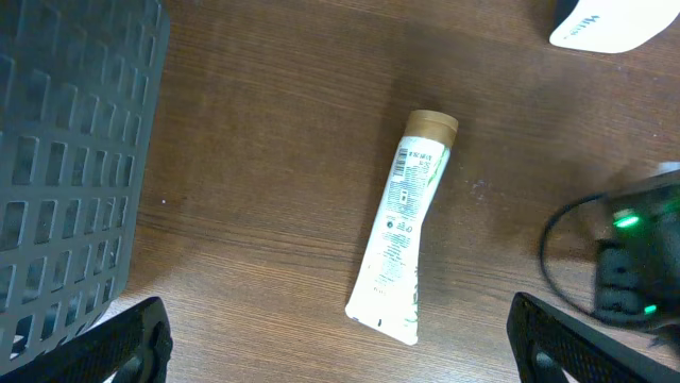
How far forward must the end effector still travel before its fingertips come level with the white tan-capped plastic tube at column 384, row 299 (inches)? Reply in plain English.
Approximately 6.9 inches.

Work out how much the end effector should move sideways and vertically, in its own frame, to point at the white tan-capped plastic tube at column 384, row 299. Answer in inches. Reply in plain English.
Move the gripper 1.6 inches to the right and 6.3 inches down.

